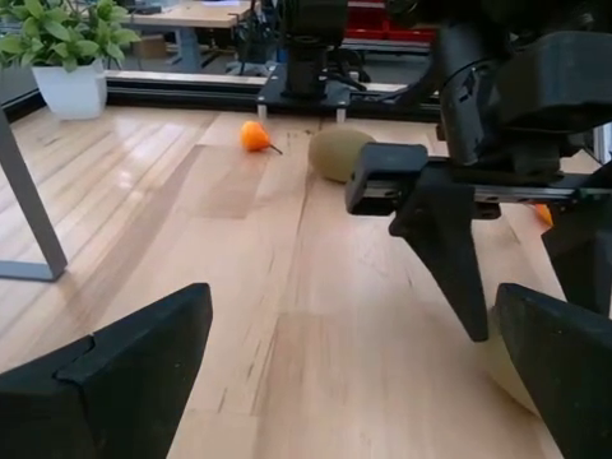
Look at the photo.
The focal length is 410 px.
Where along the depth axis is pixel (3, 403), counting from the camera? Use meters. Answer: Approximately 0.046 m.
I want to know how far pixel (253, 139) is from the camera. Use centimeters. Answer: The camera is 46.9 cm from pixel (253, 139).
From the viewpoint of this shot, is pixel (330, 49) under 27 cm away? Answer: no
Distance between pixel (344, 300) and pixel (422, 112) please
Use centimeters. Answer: Looks like 38.0 cm.
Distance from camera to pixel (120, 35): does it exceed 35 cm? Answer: yes
